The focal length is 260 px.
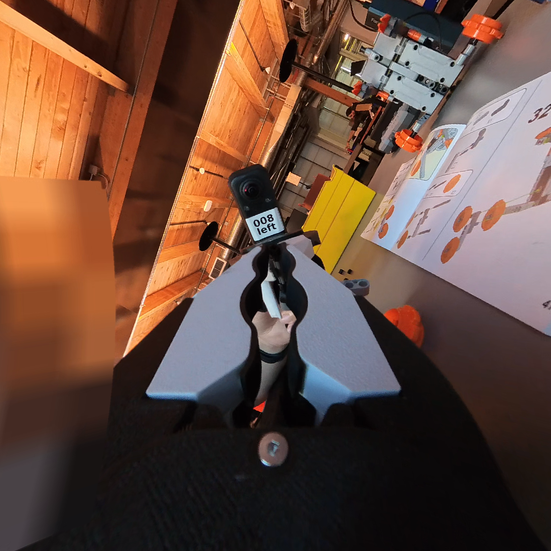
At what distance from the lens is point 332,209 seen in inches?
20.64

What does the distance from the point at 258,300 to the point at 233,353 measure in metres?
0.038

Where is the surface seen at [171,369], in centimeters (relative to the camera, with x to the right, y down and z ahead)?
(-2.8, 2.5, 7.1)

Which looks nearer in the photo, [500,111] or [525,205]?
[525,205]

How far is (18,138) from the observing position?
7.392 ft

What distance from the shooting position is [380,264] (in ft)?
0.878

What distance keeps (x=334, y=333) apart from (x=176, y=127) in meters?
3.373

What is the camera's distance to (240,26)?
4.232 metres

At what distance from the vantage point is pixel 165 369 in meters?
0.071

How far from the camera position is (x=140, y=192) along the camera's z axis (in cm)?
307.8

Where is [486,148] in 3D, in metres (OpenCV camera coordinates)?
(0.135, -0.081, 0.161)

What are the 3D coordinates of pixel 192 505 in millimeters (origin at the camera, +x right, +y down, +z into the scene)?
(-14, 39, 44)

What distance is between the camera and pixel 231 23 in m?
2.461

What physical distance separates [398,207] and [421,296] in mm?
129

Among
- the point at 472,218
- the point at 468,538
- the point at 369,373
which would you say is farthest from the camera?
the point at 472,218

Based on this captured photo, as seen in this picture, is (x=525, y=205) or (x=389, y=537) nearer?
(x=389, y=537)

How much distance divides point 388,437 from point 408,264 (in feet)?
0.578

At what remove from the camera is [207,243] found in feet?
10.745

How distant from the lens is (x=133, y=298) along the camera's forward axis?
3.940m

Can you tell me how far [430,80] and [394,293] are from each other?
301 mm

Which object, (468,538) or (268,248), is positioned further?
(268,248)

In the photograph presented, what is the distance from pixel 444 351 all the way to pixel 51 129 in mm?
3530

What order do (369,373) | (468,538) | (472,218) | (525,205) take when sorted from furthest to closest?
1. (472,218)
2. (525,205)
3. (369,373)
4. (468,538)
